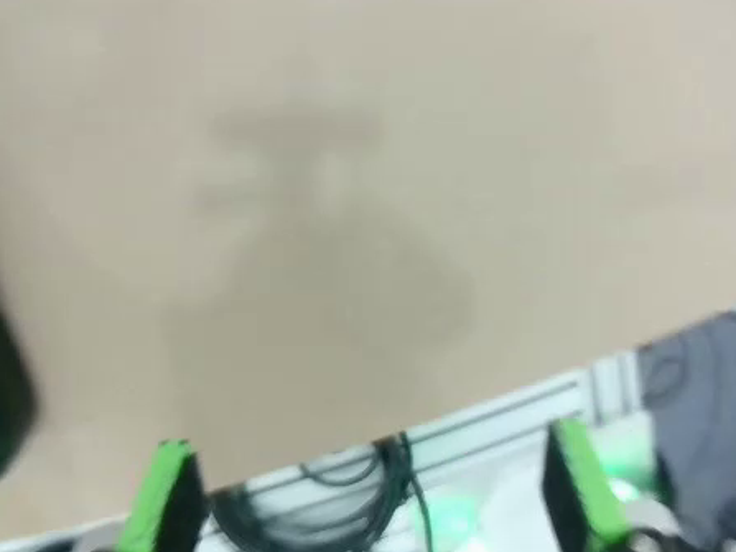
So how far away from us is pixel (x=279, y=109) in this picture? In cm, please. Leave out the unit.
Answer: 29.6
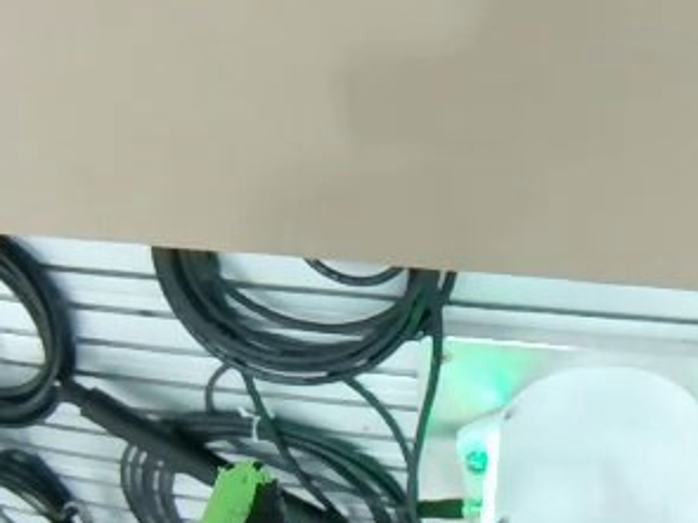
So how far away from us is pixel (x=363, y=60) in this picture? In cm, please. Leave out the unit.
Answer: 28.1
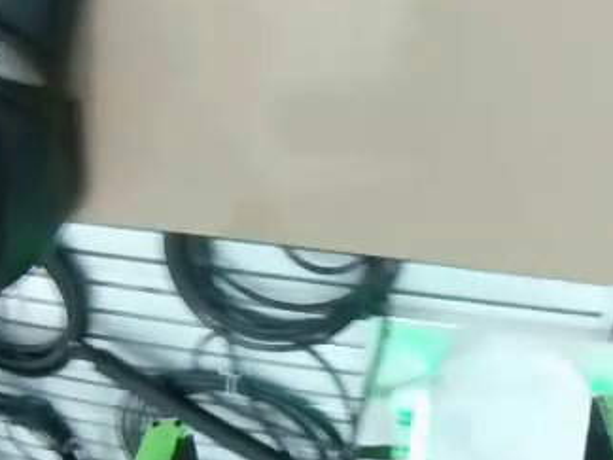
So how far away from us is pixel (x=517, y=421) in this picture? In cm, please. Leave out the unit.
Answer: 46.1
